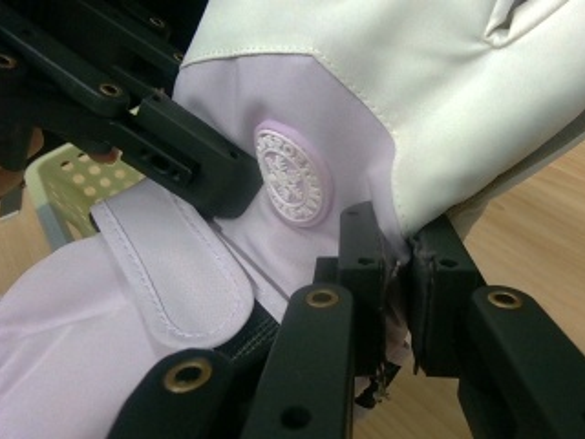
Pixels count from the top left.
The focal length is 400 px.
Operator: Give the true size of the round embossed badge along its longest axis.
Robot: About 0.030 metres.
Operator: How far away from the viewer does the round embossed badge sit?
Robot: About 0.108 metres.
